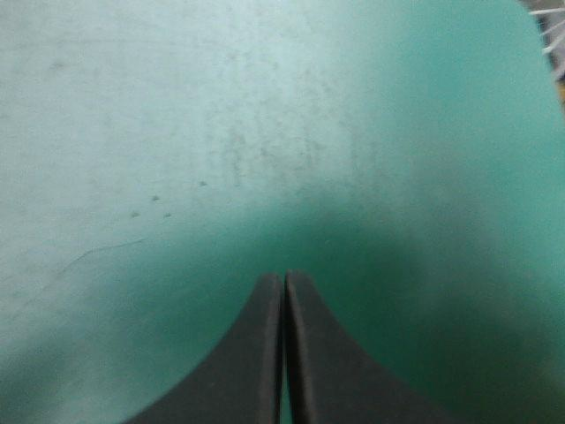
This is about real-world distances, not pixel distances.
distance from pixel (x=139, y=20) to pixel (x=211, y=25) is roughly 5.6 centimetres
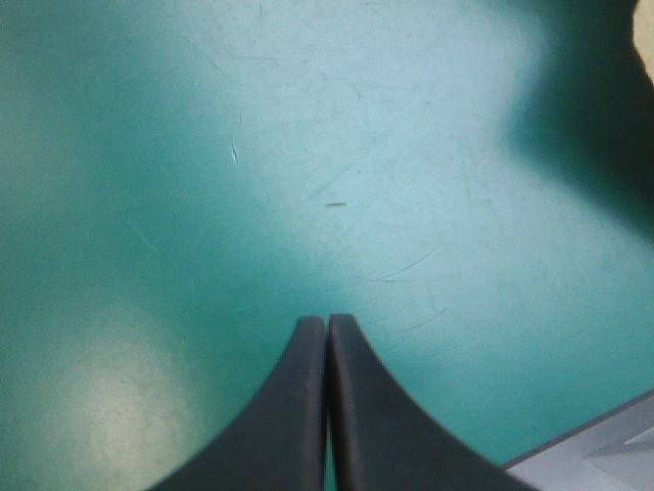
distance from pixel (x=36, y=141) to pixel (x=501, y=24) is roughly 22.4 centimetres
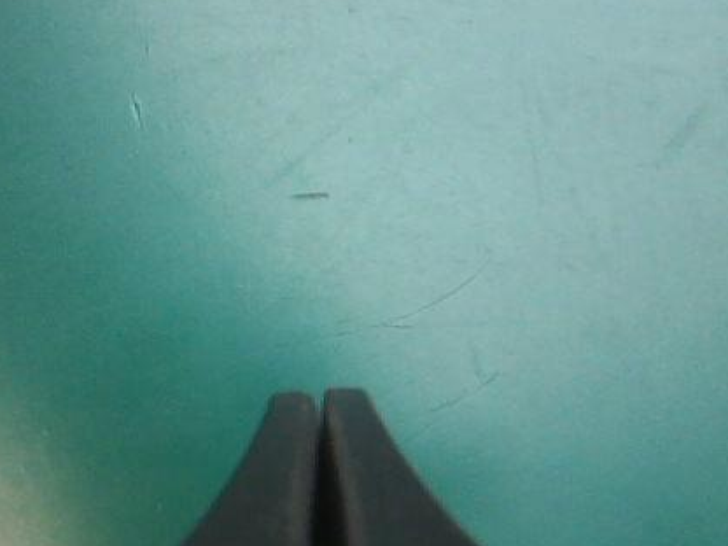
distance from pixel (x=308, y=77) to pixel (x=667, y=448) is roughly 13.4 centimetres
